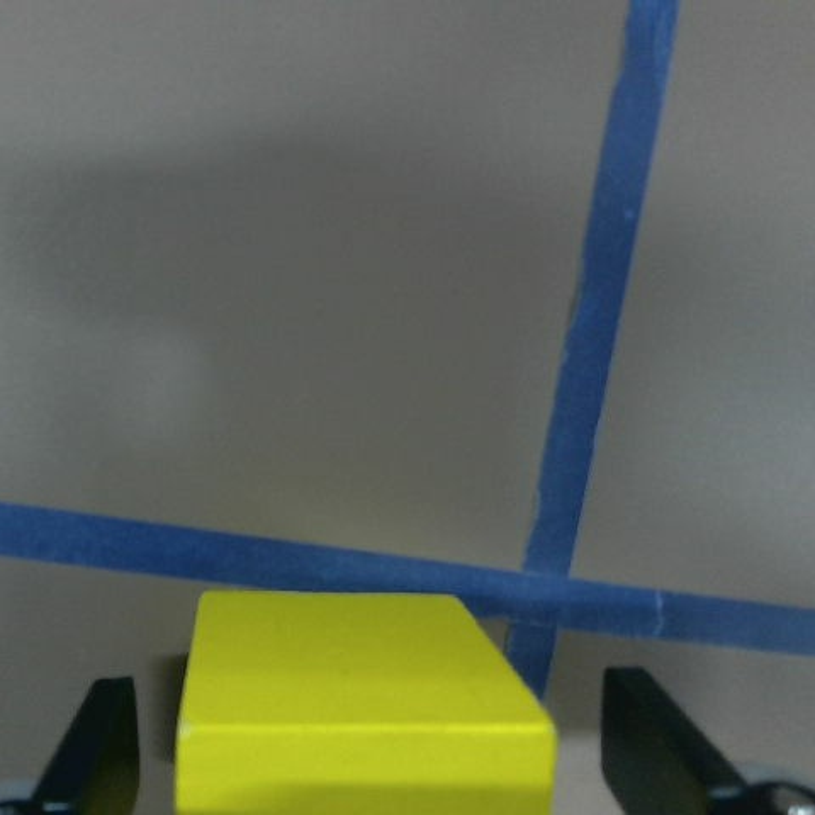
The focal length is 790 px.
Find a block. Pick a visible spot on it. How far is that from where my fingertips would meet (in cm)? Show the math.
Where the fingertips would meet: pixel (364, 693), depth ≈ 16.0 cm
Block: pixel (330, 703), depth ≈ 10.5 cm
Forward = object depth − fingertip depth = 10.5 − 16.0 = -5.5 cm
Right of the fingertips ≈ -0.9 cm
Down from the fingertips ≈ -1.8 cm
Distance = √(forward² + right² + down²) = √((-5.5)² + (-0.9)² + (-1.8)²) = 5.9 cm
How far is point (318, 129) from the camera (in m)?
0.142
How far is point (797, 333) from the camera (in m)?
0.154
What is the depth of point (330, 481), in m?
0.149
